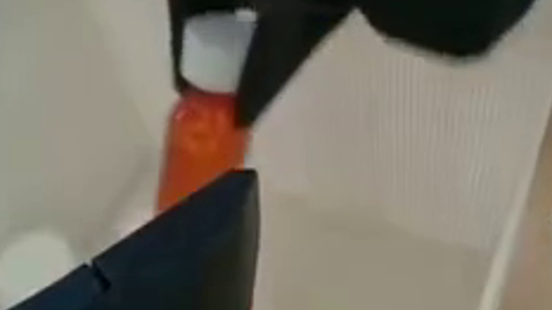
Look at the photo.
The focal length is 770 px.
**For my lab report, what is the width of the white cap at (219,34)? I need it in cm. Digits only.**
2.5

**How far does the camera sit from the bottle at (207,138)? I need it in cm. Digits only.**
30.4

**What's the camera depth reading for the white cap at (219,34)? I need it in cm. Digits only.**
28.5

